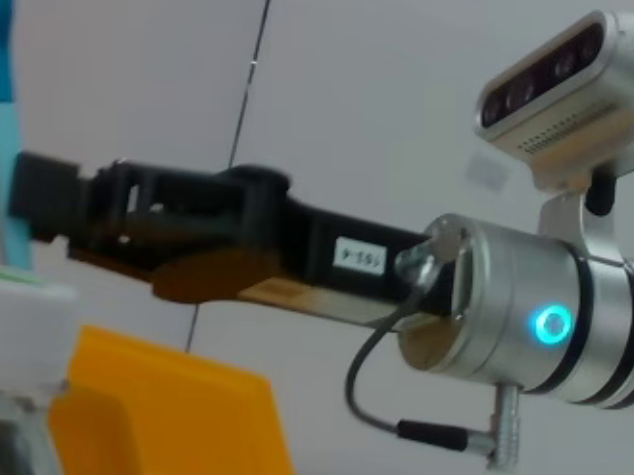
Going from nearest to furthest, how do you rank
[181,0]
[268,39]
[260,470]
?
[260,470]
[181,0]
[268,39]

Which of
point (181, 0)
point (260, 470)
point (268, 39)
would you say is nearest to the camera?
point (260, 470)

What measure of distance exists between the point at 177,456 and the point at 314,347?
35.1 centimetres

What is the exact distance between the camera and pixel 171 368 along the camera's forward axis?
0.556 meters

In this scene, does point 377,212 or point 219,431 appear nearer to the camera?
point 219,431

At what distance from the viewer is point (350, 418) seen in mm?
885

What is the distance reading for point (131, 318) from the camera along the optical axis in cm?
84.3

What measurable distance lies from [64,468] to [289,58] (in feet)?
1.757

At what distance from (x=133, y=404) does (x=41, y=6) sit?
9.52 inches

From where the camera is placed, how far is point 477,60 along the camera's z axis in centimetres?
86.9

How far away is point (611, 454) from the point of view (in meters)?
0.829

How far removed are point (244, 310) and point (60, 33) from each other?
0.986ft

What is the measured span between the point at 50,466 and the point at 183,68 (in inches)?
24.72

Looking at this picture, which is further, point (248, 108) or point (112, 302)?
point (248, 108)

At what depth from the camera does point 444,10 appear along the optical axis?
87.7cm

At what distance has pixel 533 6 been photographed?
859 mm

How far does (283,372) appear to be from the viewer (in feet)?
2.962

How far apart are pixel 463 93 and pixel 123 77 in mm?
258

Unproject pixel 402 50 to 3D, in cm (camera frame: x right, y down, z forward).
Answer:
(6.4, -14.0, 88.6)

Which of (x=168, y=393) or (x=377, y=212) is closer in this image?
(x=168, y=393)

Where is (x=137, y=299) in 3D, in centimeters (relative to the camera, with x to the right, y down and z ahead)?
(-12.9, 4.4, 84.3)

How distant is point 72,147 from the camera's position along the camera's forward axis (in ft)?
2.366

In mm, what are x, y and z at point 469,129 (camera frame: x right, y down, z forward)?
(113, -80, 869)
